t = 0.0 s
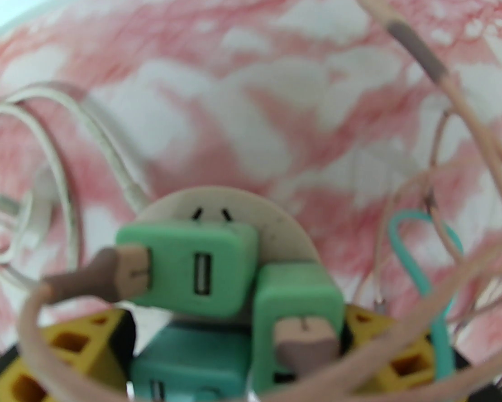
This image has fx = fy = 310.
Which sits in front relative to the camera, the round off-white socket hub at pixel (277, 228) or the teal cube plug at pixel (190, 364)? The teal cube plug.
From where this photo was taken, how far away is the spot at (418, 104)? About 14.9 cm.
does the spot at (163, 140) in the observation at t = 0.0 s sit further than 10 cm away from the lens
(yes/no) Yes.
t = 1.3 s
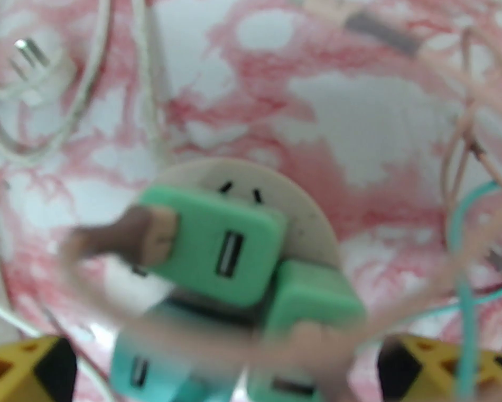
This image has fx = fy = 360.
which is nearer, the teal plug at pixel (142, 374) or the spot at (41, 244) The teal plug at pixel (142, 374).
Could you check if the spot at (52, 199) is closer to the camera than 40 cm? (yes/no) Yes.
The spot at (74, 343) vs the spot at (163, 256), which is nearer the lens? The spot at (163, 256).
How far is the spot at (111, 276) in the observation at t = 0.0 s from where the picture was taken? About 6.6 cm.
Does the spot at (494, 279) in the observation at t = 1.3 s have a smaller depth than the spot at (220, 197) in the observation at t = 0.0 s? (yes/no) No.
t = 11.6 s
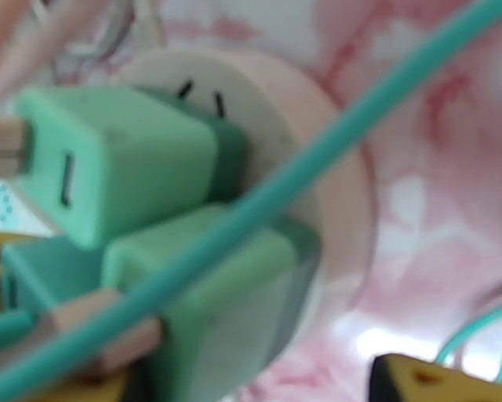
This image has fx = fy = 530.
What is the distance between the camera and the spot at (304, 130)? About 12.6 cm.
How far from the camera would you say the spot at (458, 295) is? About 12.9 cm.
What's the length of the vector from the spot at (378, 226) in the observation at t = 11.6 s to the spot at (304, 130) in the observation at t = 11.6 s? About 3.7 cm.
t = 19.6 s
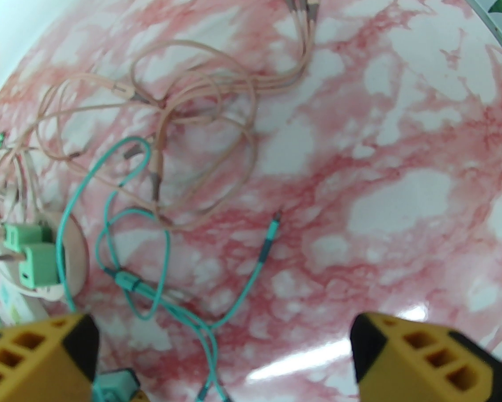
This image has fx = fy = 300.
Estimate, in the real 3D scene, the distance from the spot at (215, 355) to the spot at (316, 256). About 11.7 cm.
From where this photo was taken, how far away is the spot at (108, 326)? About 25.9 cm.
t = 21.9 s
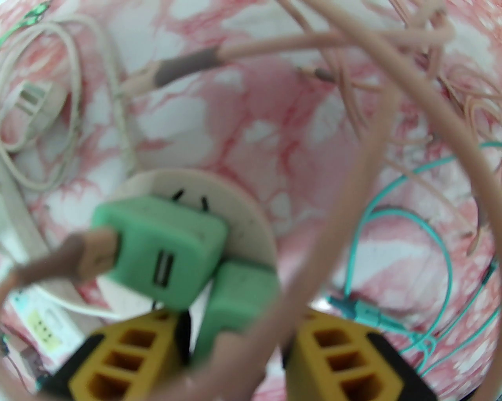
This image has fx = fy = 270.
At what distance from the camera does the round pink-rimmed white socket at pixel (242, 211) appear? About 11.3 cm.
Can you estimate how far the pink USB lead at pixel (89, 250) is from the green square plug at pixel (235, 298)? About 4.4 cm.
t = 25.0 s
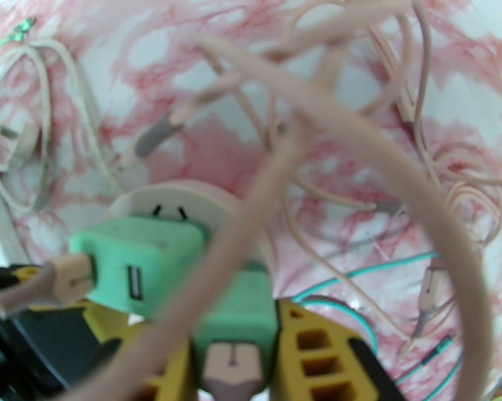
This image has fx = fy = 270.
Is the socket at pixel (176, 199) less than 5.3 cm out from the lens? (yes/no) No.
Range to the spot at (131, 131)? About 14.5 cm.
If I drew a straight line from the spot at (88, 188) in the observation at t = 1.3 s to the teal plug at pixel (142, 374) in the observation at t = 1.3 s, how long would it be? About 11.4 cm.
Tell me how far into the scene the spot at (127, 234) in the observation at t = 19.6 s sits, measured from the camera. About 25.2 cm.
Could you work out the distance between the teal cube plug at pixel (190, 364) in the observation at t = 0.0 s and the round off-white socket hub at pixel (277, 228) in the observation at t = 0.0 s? About 5.8 cm.
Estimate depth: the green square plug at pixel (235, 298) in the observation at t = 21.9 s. About 7.4 cm.
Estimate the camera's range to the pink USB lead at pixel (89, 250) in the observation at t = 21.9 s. About 5.6 cm.
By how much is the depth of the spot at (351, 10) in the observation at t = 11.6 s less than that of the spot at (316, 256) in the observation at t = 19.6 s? 6.5 cm.
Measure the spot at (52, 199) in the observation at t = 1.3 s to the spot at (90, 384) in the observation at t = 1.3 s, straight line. About 11.7 cm.
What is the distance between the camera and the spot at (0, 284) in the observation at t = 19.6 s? About 29.9 cm.
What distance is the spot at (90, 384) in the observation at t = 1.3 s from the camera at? About 17.8 cm.
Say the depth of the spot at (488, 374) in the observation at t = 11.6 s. About 12.6 cm.
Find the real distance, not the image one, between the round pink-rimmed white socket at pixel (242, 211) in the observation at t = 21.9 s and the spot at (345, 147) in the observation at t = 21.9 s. About 6.9 cm.
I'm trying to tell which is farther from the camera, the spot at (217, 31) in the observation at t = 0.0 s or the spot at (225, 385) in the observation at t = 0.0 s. The spot at (217, 31) in the observation at t = 0.0 s.
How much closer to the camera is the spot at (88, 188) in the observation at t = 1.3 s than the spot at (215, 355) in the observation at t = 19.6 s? 4.4 cm.
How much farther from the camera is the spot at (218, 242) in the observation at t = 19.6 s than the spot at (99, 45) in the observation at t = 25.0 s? 8.1 cm.
